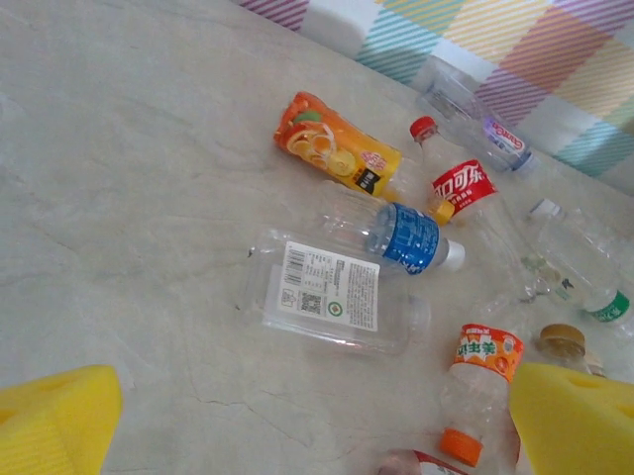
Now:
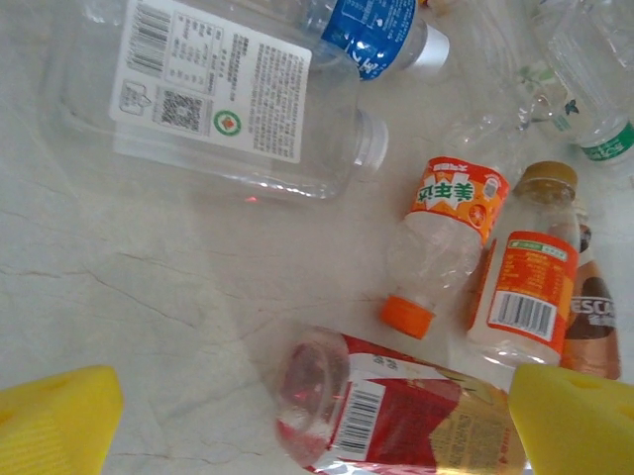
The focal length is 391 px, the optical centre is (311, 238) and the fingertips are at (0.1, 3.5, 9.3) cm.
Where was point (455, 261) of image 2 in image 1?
[490, 400]
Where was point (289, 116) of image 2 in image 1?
[369, 303]
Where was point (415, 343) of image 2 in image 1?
[470, 469]
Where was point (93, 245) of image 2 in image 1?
[247, 385]
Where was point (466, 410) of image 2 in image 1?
out of view
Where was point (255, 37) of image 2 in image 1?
[348, 260]
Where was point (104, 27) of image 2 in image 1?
[274, 262]
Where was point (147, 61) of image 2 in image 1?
[293, 278]
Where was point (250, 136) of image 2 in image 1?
[347, 315]
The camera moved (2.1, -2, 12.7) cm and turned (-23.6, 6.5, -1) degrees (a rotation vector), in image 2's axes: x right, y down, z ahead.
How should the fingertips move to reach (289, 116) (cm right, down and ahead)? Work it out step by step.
Same point in image 1: (369, 303)
Lens distortion: small
Corrected for the turn = (369, 303) rotated by (23.6, -6.5, 1) degrees = (324, 140)
Parallax in x = 324 - 289 = 35 px
Pixels from centre = 324 - 311 = 13 px
Depth = (focal length * move right - pixels from centre * move ahead) / parallax = (391 * 2.1 - 13 * 12.7) / 35 = (821.1 - 165.1) / 35 = 656 / 35 = 18.7 cm
Right of the camera = (x - centre x) * depth / focal length = (289 - 311) * 18.7 / 391 = -1.1 cm
Down from the camera = (y - centre y) * depth / focal length = (116 - 238) * 18.7 / 391 = -5.8 cm
Offset = (right, down, depth) - fingertips = (-1.1, -5.8, 18.7) - (0.1, 3.5, 9.3) = (-1.2, -9.3, 9.4) cm
Is that point where the fingertips would close? no
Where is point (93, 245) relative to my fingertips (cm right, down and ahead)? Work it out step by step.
Same point in image 1: (247, 385)
Lens distortion: small
Corrected for the turn = (247, 385) rotated by (23.6, -6.5, 1) degrees = (204, 217)
Parallax in x = 204 - 93 = 111 px
Pixels from centre = 204 - 311 = -107 px
Depth = (focal length * move right - pixels from centre * move ahead) / parallax = (391 * 2.1 - (-107) * 12.7) / 111 = (821.1 - (-1358.9)) / 111 = 2180 / 111 = 19.6 cm
Right of the camera = (x - centre x) * depth / focal length = (93 - 311) * 19.6 / 391 = -10.9 cm
Down from the camera = (y - centre y) * depth / focal length = (245 - 238) * 19.6 / 391 = 0.4 cm
Offset = (right, down, depth) - fingertips = (-10.9, 0.4, 19.6) - (0.1, 3.5, 9.3) = (-11.0, -3.1, 10.3) cm
Is that point where the fingertips would close? no
